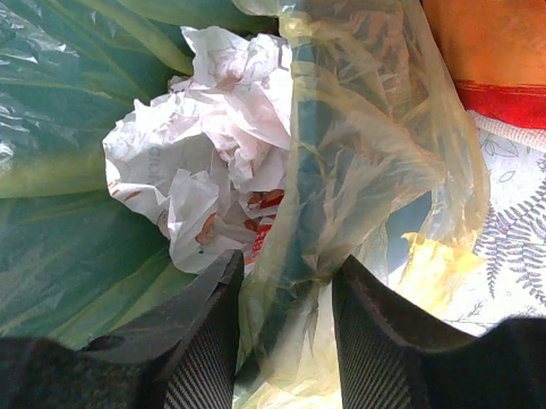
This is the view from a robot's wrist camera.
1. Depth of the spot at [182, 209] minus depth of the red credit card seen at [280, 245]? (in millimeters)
I don't see a red credit card.
2. dist the spot at [112, 221] to the spot at [414, 25]? (in millimeters)
About 212 millimeters.
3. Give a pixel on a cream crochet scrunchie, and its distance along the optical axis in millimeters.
I don't see a cream crochet scrunchie.
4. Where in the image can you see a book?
I can't answer that: there isn't a book in the photo.
